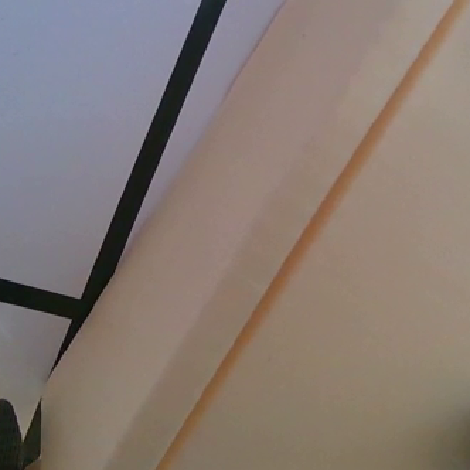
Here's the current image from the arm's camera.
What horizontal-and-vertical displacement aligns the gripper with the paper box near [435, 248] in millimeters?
Right: 23 millimetres; up: 37 millimetres
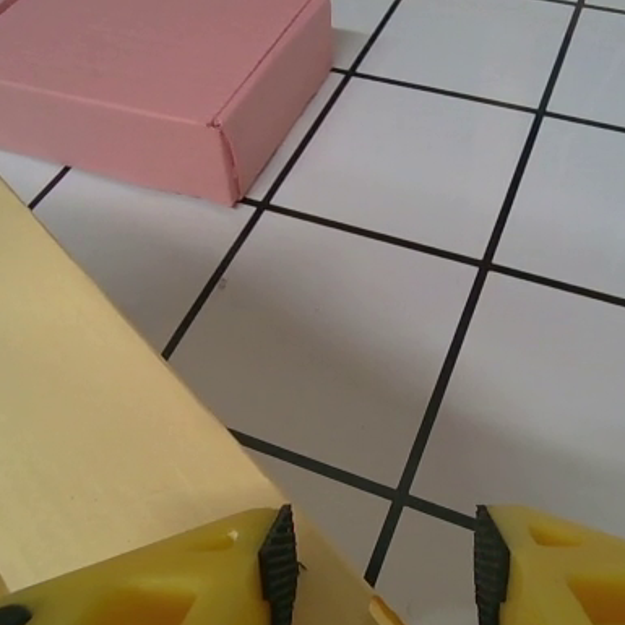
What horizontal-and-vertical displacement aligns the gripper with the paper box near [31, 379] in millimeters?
Left: 62 millimetres; up: 10 millimetres
